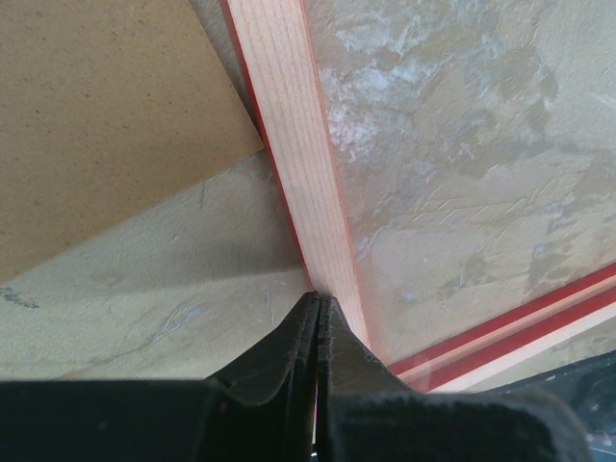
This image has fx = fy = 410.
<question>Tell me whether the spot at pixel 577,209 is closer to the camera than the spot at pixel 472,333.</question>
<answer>yes</answer>
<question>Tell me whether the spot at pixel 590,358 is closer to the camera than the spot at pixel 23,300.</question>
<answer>no</answer>
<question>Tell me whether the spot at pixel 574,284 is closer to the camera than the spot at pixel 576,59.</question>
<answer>no</answer>
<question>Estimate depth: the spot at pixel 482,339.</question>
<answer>9.3 inches</answer>
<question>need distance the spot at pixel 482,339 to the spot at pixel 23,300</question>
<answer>8.7 inches</answer>
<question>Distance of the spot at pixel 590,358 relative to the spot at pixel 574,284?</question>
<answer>4.8 inches</answer>
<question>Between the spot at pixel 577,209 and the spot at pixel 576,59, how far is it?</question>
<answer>3.2 inches</answer>
